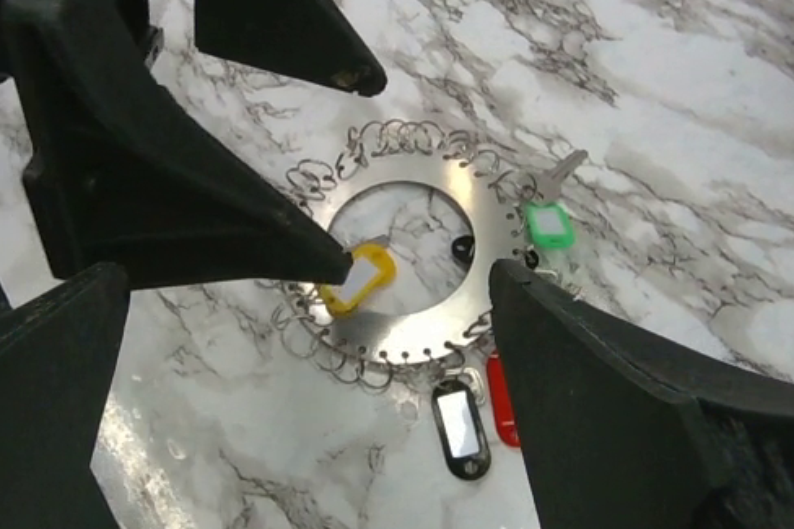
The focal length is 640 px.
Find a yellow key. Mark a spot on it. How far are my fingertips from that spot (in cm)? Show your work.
Where the fingertips would meet: pixel (303, 277), depth ≈ 14.9 cm
Yellow key: pixel (375, 269), depth ≈ 36.3 cm
Ahead = object depth − fingertip depth = 36.3 − 14.9 = 21.4 cm
Right of the fingertips ≈ 3.2 cm
Down from the fingertips ≈ 2.4 cm
Straight-line distance = √(ahead² + right² + down²) = √(21.4² + 3.2² + 2.4²) = 21.8 cm
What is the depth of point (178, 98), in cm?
44.7
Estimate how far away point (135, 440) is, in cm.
33.7
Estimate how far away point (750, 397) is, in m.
0.068
